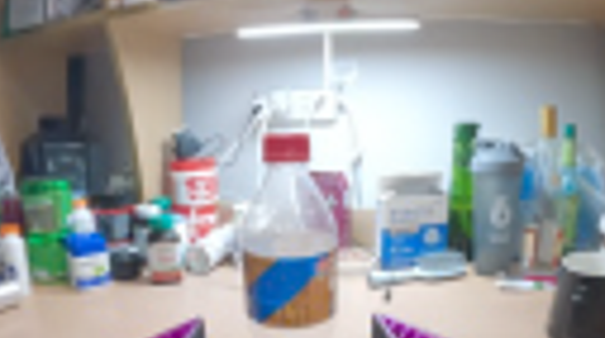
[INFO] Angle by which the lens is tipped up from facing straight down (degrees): 84°
